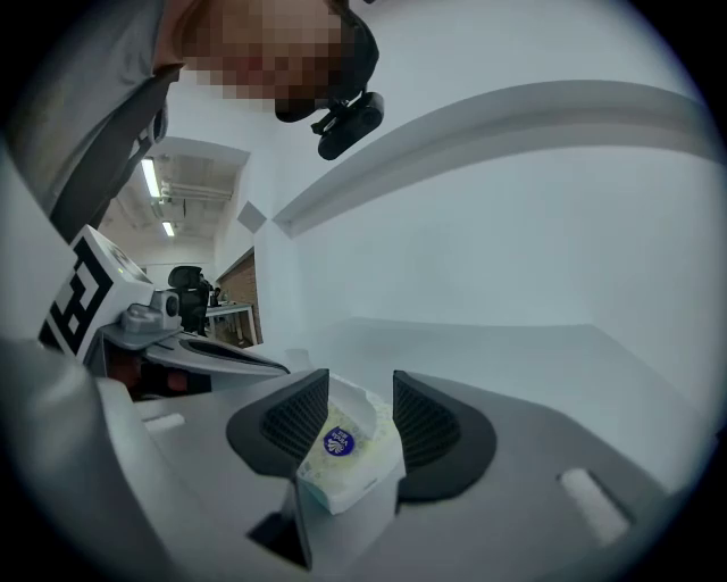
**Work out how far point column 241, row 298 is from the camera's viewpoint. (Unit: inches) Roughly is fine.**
It's 103 in away.

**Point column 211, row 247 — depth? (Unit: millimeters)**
The camera is 4767 mm from point column 211, row 247.

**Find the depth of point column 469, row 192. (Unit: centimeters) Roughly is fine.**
50 cm, roughly.

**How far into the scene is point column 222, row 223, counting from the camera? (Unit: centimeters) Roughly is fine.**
Maybe 332 cm.

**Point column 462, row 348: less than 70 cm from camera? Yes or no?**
yes

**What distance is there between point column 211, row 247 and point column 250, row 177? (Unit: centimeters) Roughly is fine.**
approx 577 cm

